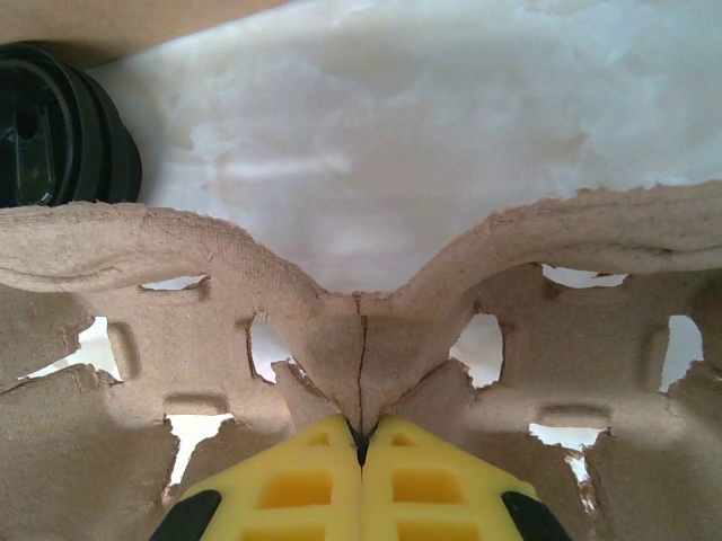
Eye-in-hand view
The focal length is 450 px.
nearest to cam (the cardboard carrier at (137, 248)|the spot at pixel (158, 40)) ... the cardboard carrier at (137, 248)
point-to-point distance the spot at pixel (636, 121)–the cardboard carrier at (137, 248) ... 160 millimetres
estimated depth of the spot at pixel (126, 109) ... 194 millimetres
